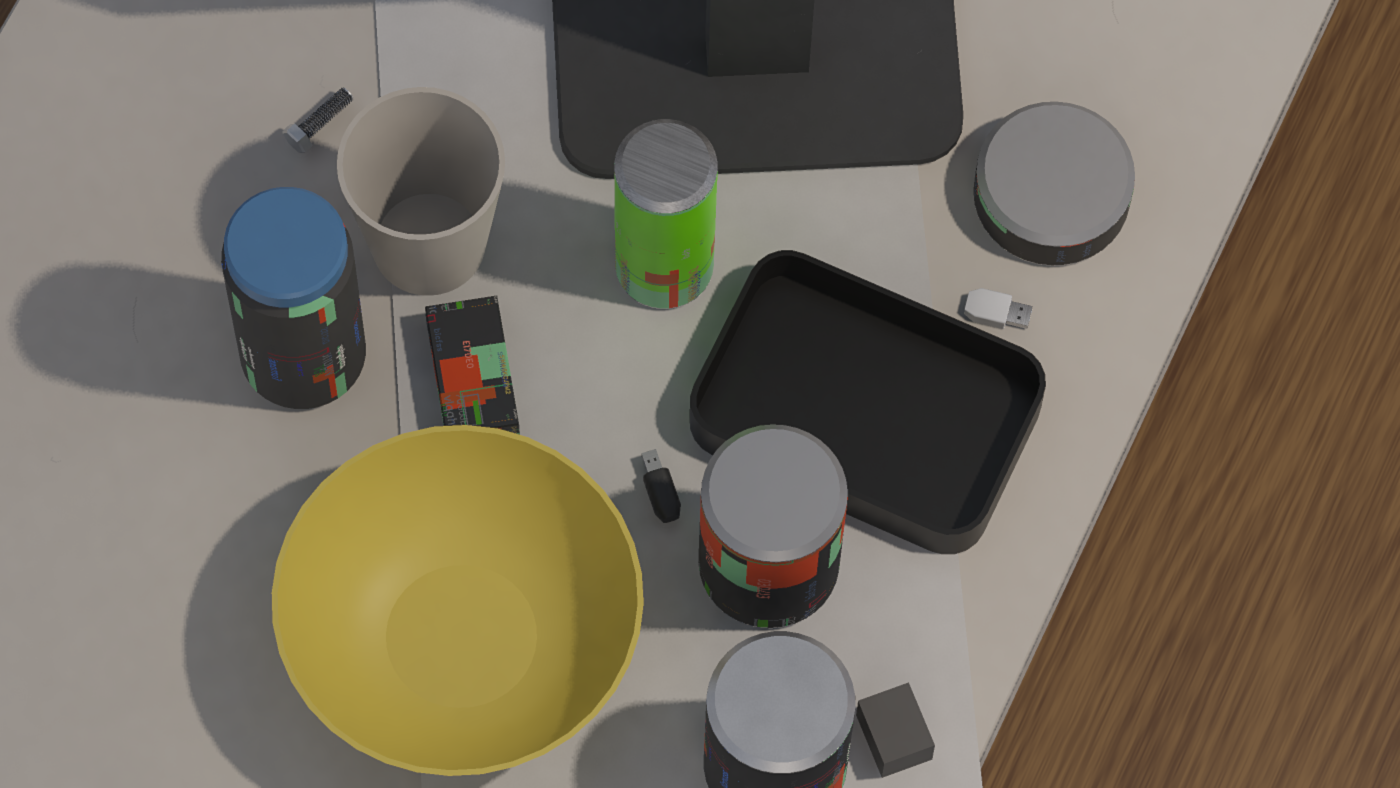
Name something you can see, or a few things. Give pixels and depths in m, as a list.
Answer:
- tray (874,395): 2.575 m
- bolt (316,121): 2.624 m

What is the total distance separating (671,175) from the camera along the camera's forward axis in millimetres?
2478

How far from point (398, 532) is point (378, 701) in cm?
9.2

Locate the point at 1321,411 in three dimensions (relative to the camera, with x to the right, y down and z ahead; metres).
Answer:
(0.423, 0.012, 3.295)

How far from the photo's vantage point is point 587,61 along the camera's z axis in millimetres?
2639

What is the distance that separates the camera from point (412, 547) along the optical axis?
2533 millimetres

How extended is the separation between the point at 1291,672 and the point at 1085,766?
6.07 inches

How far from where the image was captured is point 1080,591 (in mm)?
3245

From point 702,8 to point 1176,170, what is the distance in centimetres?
27.3

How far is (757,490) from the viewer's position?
8.004ft

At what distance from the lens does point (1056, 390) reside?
2583 millimetres

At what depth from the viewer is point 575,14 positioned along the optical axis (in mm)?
2649

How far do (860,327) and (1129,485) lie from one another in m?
0.72

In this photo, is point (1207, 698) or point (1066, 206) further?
point (1207, 698)

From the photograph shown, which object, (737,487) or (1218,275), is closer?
(737,487)

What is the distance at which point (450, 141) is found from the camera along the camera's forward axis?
100.93 inches

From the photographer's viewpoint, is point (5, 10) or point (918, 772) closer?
point (918, 772)

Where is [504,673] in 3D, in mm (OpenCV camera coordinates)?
(-101, 145, 2513)
